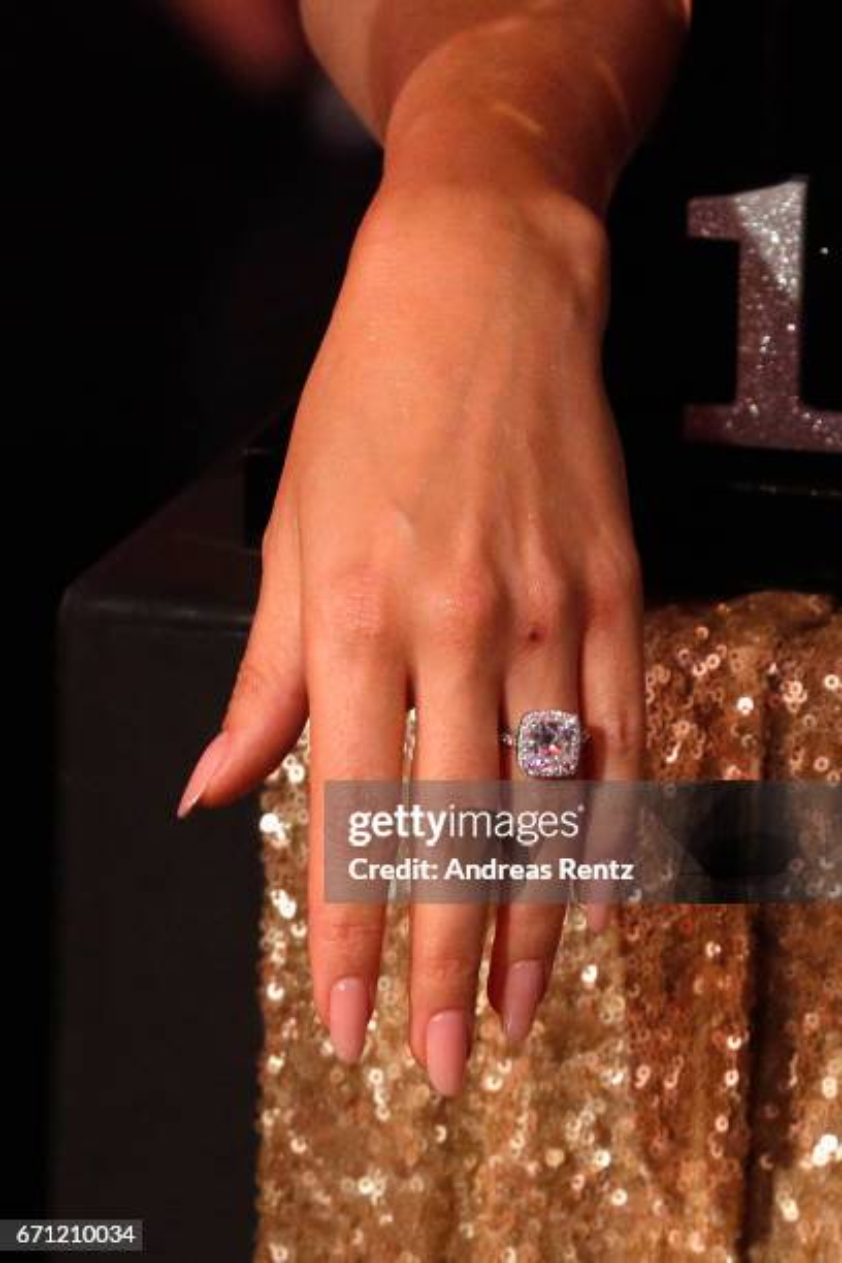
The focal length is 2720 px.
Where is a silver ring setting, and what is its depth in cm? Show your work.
Position in the image: (547, 743)
Opposite edges: (500, 739), (583, 743)
Apparent span = sqrt((583 - 500)^2 + (743 - 739)^2) = 83 px
Real span: about 1.8 cm
Distance = focal length * real span / apparent span = 2720 * 1.8 / 83 = 59.0 cm
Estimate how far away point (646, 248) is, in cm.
75.2
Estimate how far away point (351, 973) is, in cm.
59.1
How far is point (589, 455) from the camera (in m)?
0.62
